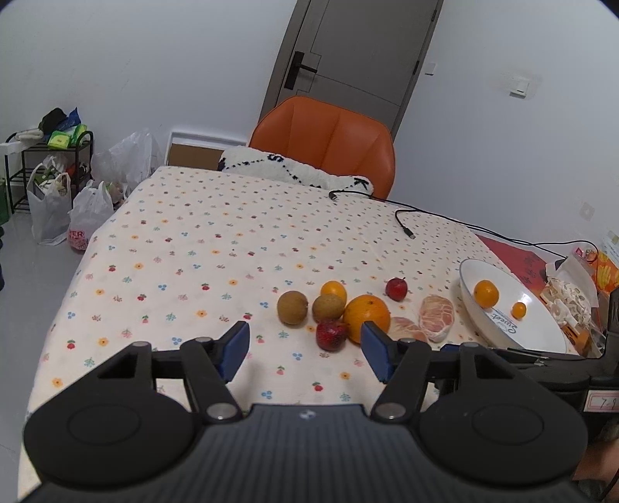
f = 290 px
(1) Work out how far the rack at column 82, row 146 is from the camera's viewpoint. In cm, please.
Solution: Approximately 114.3 centimeters.
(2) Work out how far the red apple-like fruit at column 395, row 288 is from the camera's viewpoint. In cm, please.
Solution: Approximately 30.5 centimeters.
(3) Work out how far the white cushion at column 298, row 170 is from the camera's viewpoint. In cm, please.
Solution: Approximately 85.2 centimeters.
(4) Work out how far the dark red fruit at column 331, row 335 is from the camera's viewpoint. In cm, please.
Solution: Approximately 21.7 centimeters.
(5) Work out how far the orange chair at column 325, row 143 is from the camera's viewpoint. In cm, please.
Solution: Approximately 93.5 centimeters.
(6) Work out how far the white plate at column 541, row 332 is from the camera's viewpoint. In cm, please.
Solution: Approximately 31.7 centimeters.
